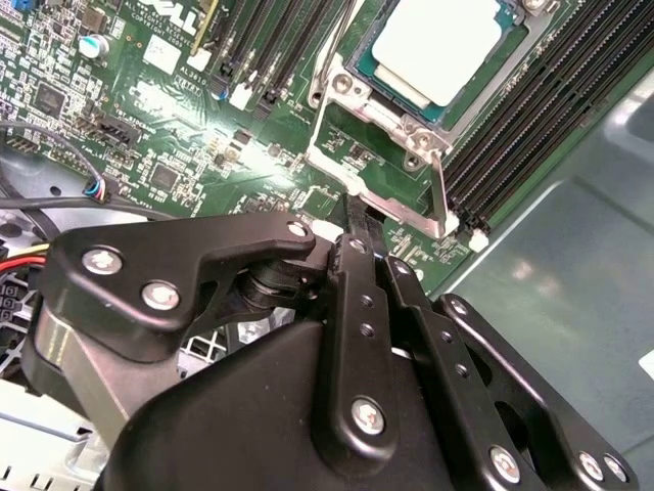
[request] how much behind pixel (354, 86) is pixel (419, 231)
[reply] 44 mm, approximately.
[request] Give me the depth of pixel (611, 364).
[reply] Close to 138 mm.
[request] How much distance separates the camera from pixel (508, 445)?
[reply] 70 mm or so.
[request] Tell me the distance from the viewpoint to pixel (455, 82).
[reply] Somewhere near 174 mm.
